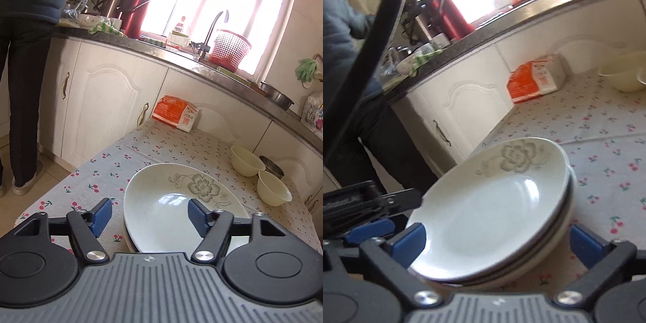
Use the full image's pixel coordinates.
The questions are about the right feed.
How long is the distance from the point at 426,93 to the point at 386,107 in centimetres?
14.1

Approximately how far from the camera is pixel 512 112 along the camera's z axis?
19.19 inches

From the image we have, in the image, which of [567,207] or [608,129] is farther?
[608,129]

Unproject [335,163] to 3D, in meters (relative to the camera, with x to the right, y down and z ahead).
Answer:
(-0.490, 0.001, 0.694)

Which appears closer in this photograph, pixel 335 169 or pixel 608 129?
pixel 608 129

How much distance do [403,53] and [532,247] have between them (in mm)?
1168

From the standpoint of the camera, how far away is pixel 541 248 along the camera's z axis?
0.146 m

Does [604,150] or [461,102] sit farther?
[461,102]

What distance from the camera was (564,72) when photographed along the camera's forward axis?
1.592 feet

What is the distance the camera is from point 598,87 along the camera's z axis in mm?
367

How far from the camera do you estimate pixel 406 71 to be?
0.775 metres

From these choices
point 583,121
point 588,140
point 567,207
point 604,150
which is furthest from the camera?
point 583,121

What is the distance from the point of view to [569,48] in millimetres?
457

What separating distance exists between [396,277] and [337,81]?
75.5cm

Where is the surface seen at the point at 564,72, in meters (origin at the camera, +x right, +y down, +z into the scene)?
(0.173, -0.197, 0.489)

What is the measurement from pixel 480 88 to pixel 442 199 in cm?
46.9

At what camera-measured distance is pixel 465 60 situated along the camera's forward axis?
2.020 feet

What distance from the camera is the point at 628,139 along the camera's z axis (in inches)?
8.70

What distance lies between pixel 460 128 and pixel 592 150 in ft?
1.971

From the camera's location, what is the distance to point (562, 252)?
0.160 m

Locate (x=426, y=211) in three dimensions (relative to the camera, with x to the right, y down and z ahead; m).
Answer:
(-0.058, 0.049, 0.235)

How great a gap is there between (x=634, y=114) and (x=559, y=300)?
27.0cm

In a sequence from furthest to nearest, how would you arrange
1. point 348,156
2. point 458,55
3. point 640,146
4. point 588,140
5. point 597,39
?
point 348,156, point 458,55, point 597,39, point 588,140, point 640,146
